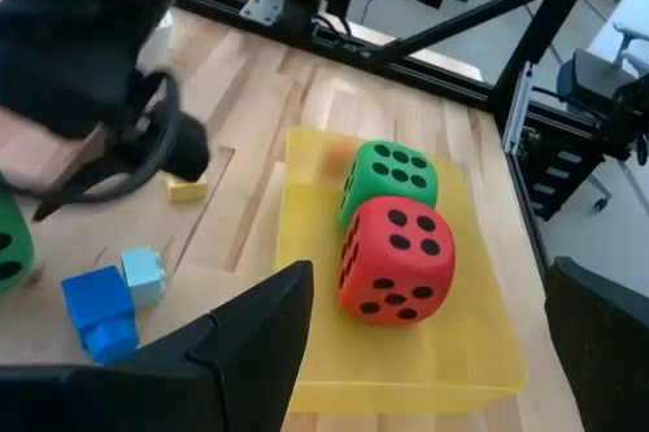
**Question:** What's the offset between my fingertips and the tray at (397,354), per axis of my own frame? In cm, please. Leave out the unit. Use signs: + is right and down and forward.
**Answer:** (-0.3, +18.4, +19.0)

